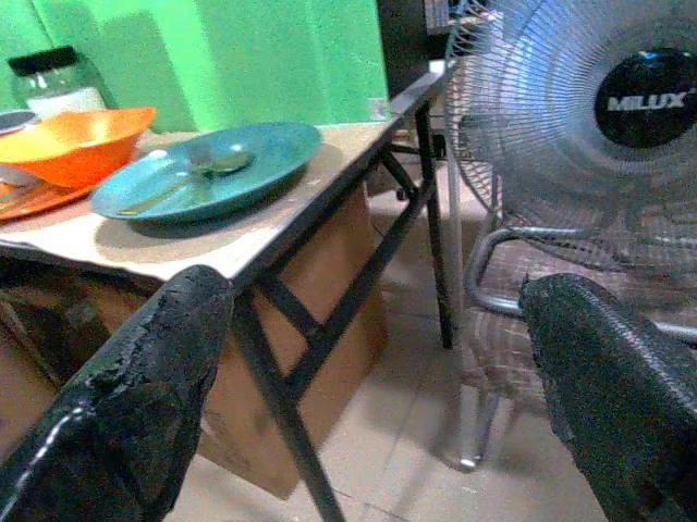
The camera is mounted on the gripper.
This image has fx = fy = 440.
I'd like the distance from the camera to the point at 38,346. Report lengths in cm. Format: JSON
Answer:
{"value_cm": 86.7}
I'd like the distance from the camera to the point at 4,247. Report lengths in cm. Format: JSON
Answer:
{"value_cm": 44.0}
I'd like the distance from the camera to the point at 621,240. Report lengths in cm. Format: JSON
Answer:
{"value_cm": 49.8}
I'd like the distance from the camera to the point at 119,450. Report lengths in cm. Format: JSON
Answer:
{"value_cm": 6.0}
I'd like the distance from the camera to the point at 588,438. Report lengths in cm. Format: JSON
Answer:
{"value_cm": 7.5}
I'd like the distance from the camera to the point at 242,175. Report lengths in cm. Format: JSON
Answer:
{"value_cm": 44.1}
